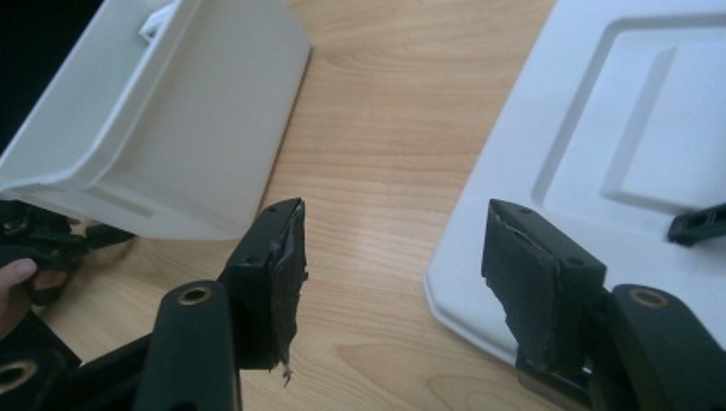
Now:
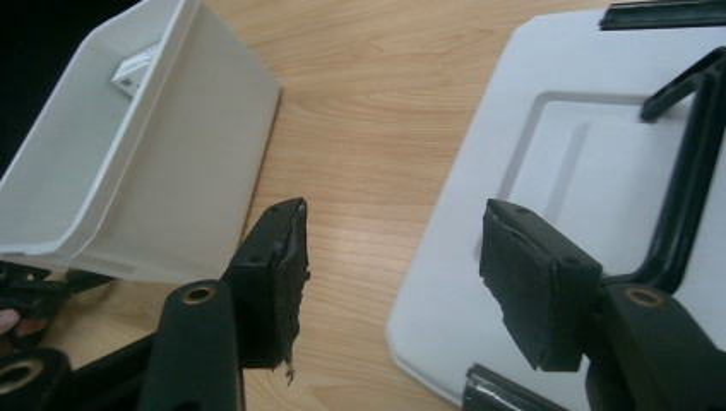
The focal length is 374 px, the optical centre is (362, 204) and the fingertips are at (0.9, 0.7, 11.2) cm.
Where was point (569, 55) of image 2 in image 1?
out of view
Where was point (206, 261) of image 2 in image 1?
[230, 212]
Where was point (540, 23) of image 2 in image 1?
out of view
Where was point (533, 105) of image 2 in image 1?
[602, 36]
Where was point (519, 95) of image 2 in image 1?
[585, 28]
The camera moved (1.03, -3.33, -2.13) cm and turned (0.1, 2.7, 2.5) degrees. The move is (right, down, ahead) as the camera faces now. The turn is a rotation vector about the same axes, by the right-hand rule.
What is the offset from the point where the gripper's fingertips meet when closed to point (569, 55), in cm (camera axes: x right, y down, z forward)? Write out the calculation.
Match in image 1: out of view, so can't triangulate
Depth by eye ≈ 21.7 cm
Right of the camera ≈ 12.1 cm
Down from the camera ≈ -8.8 cm
From the fingertips = (right, down, depth) - fingertips = (12.1, -8.8, 21.7) - (0.9, 0.7, 11.2) = (11.2, -9.5, 10.5) cm
Between the fingers? no
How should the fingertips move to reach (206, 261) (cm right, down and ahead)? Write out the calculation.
Match in image 1: (230, 212)
Lens distortion: small
Without the rotation = (230, 212) rotated by (-0.1, -2.7, -2.5) degrees = (210, 219)
Shift in y = 219 - 261 = -42 px
Pixels from centre = 219 - 204 = 15 px
Depth = (focal length * move down - pixels from centre * move ahead) / shift = (374 * (-3.33) - 15 * (-2.13)) / (-42) = (-1245.42 - (-31.95)) / (-42) = -1213.47 / (-42) = 28.9 cm
Right of the camera = (x - centre x) * depth / focal length = (206 - 362) * 28.9 / 374 = -12.1 cm
Down from the camera = (y - centre y) * depth / focal length = (261 - 204) * 28.9 / 374 = 4.4 cm
From the fingertips = (right, down, depth) - fingertips = (-12.1, 4.4, 28.9) - (0.9, 0.7, 11.2) = (-13.0, 3.7, 17.7) cm
Between the fingers? no
